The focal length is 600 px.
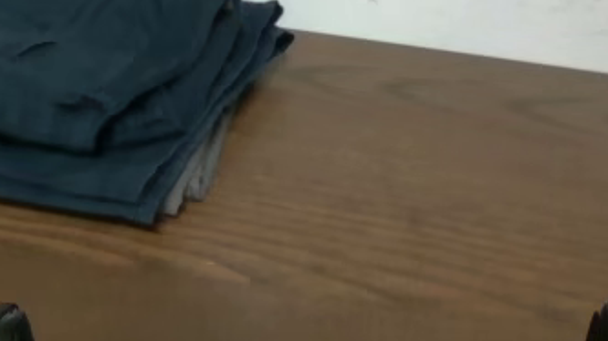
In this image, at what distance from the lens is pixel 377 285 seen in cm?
33.3

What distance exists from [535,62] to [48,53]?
0.461m

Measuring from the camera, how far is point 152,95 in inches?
15.31

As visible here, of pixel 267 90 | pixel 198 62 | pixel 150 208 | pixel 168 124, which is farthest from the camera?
pixel 267 90

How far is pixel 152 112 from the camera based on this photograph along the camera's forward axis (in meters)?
0.379

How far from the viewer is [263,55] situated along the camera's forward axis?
46.7cm

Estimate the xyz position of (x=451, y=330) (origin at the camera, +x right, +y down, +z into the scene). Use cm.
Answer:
(7.6, 8.3, 31.3)

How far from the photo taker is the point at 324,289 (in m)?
0.326

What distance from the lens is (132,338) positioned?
287mm

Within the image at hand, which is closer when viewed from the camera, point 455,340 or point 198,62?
point 455,340

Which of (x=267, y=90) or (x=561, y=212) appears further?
(x=267, y=90)

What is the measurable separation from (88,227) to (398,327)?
7.11 inches

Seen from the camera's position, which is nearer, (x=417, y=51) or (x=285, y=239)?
(x=285, y=239)

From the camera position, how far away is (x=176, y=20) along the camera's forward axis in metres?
0.445

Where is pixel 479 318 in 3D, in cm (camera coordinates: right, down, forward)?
(9.3, 7.8, 32.2)

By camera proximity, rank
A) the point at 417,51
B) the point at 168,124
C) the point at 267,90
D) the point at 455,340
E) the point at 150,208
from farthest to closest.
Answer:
the point at 417,51, the point at 267,90, the point at 168,124, the point at 150,208, the point at 455,340

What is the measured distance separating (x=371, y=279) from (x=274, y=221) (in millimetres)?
69

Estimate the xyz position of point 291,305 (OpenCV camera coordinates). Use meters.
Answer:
(-0.007, 0.069, 0.314)

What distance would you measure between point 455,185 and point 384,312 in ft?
0.437

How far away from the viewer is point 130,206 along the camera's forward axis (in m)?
0.339

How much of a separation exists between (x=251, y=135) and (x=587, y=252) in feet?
0.781

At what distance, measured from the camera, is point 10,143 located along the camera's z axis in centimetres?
35.1

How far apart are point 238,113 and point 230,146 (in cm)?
4.6
